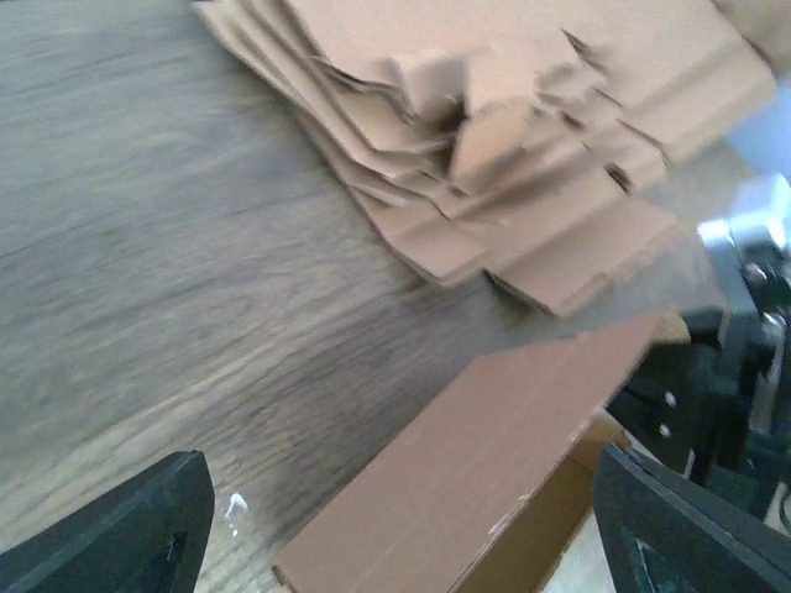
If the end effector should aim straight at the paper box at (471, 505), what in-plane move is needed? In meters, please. 0.026 right, 0.074 down
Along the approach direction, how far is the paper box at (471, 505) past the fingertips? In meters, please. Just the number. 0.060
